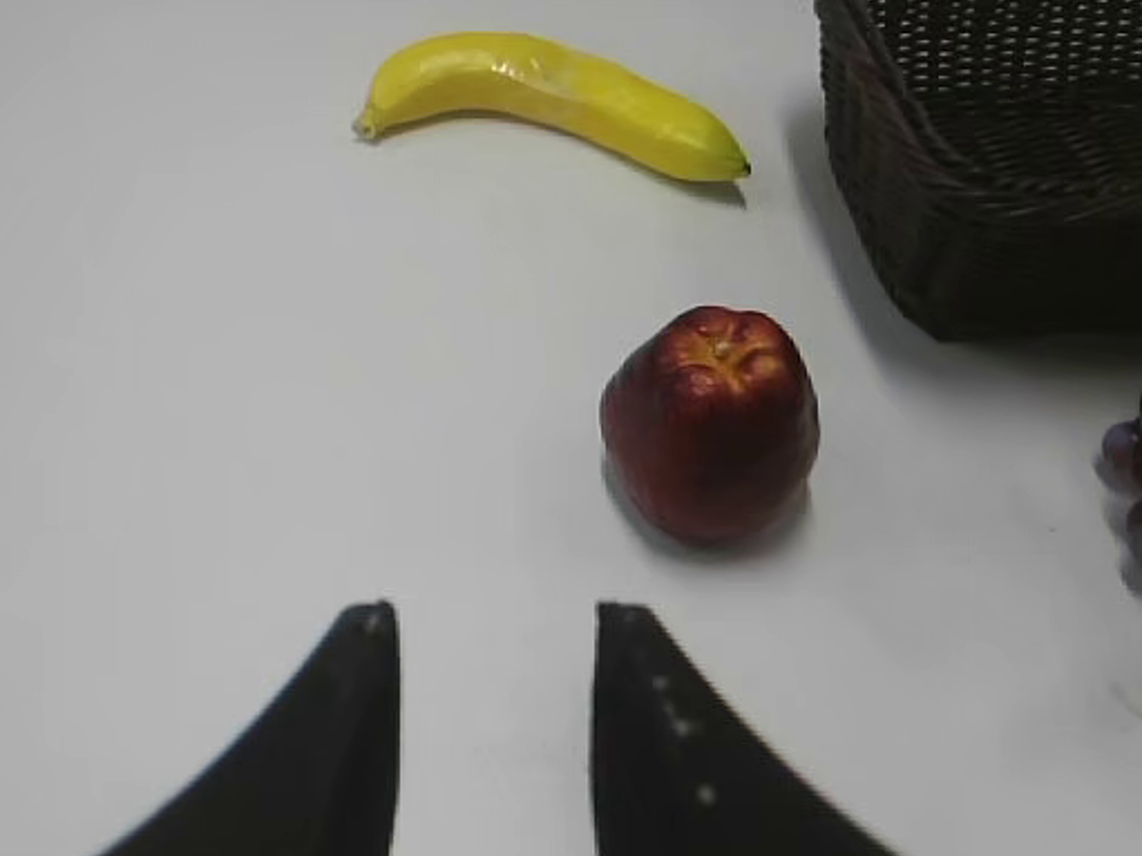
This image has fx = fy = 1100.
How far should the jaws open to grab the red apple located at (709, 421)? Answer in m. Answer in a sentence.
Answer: From the image, the width of the red apple located at (709, 421) is estimated at 0.073 m.
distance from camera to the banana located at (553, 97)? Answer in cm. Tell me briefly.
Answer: The depth of the banana located at (553, 97) is 50.7 cm.
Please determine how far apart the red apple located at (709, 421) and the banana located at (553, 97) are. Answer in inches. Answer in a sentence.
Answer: As the crow flies, the red apple located at (709, 421) to the banana located at (553, 97) is 9.0 in.
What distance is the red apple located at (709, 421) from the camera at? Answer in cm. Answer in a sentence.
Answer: Relative to the camera, the red apple located at (709, 421) sits at a depth of 33.3 cm.
